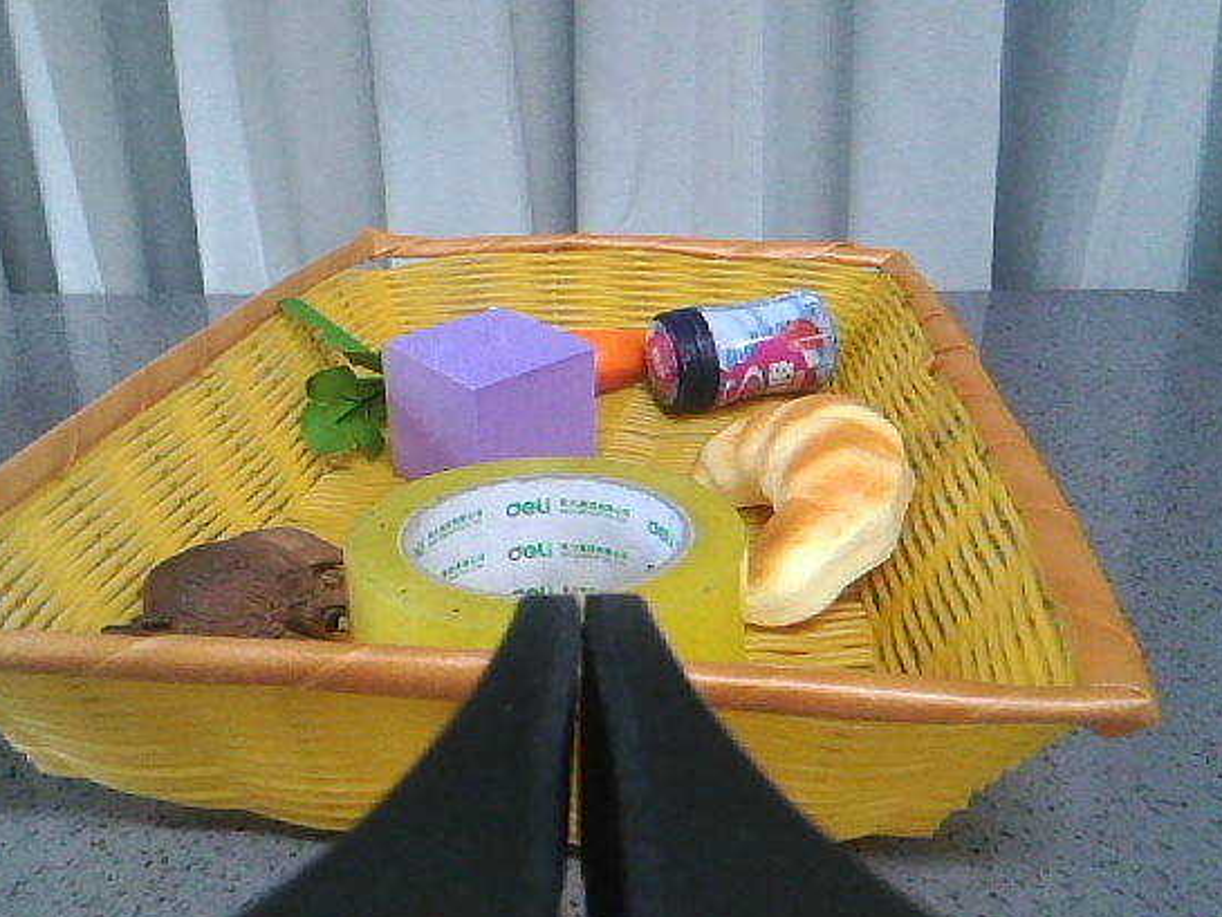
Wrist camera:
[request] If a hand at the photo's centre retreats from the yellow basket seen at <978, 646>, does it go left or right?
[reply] left
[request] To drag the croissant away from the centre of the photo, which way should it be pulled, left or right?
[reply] right
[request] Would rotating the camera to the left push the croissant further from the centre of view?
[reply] yes
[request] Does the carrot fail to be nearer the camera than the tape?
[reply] yes
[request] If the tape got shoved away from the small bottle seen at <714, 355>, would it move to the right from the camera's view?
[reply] no
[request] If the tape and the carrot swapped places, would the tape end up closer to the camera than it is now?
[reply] no
